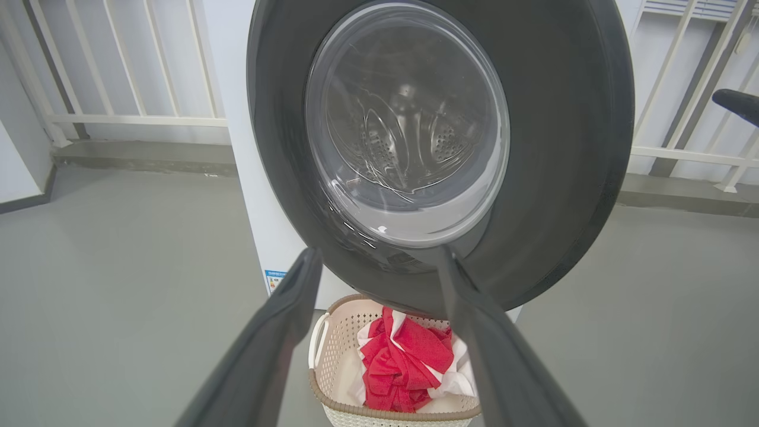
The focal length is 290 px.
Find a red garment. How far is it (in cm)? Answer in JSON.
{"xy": [399, 380], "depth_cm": 47.9}
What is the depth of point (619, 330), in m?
0.705
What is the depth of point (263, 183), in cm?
52.6
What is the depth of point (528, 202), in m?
0.284
